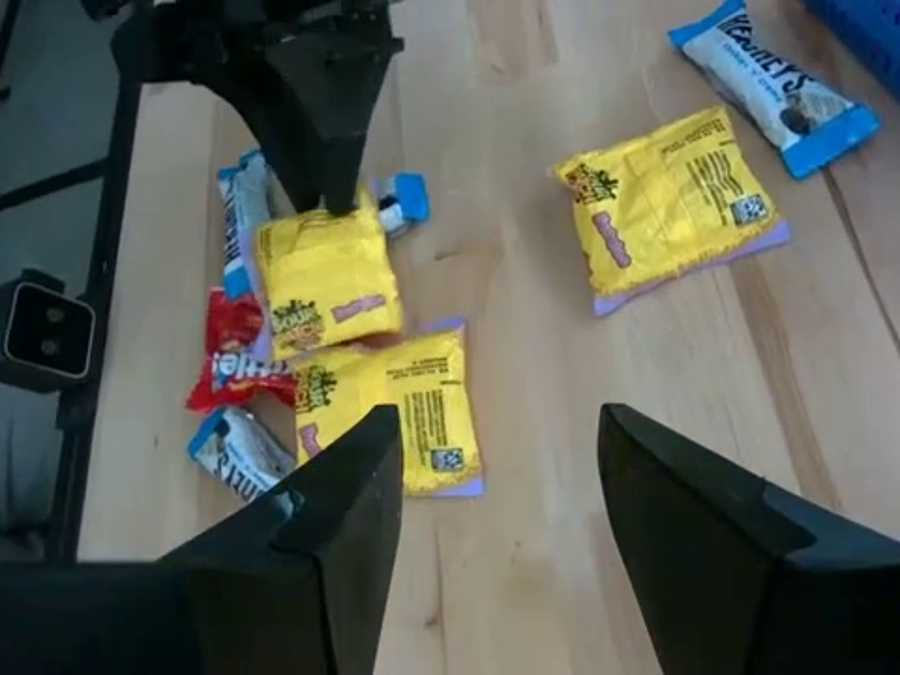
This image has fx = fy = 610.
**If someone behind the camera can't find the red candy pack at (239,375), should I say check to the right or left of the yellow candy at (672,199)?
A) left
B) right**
A

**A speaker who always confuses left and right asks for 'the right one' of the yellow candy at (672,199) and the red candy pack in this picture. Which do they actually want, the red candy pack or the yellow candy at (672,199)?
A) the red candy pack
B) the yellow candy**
A

